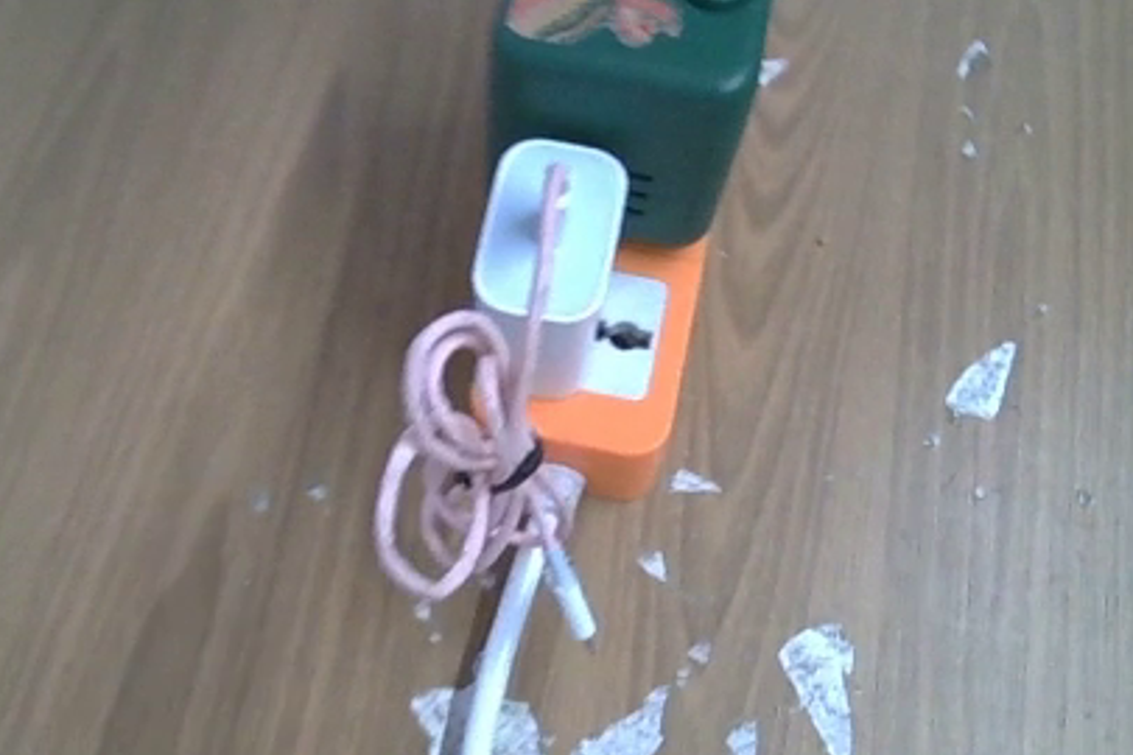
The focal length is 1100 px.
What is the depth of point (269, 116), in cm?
32.9
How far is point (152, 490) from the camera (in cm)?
28.6
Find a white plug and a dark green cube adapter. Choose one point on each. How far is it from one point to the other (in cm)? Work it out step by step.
White plug: at (594, 174), depth: about 23.4 cm
Dark green cube adapter: at (639, 1), depth: about 22.8 cm
Difference across the image: about 3.6 cm
Depth difference = 23.4 - 22.8 = 0.6 cm
Distance = sqrt(difference across the image^2 + depth difference^2) = sqrt(3.6^2 + 0.6^2) = 3.6 cm
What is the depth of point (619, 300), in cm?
27.2
